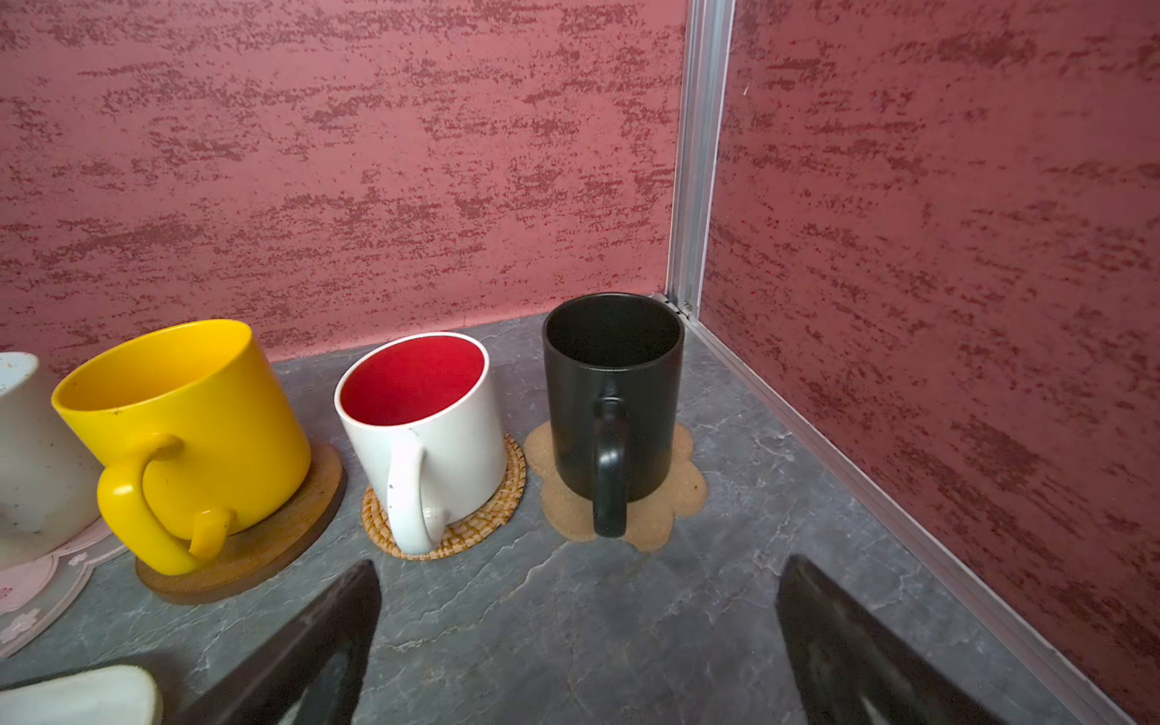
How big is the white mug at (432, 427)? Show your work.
Actual size ≈ 10.9 cm
Edge pixels: (393, 341), (471, 513)
Size in pixels = √((471 - 393)² + (513 - 341)²) = 189 px
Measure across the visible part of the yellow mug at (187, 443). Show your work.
Actual size ≈ 11.7 cm
Edge pixels: (135, 339), (232, 533)
Size in pixels = √((232 - 135)² + (533 - 339)²) = 217 px
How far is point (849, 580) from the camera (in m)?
0.214
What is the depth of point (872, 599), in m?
0.206
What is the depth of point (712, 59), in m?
0.397
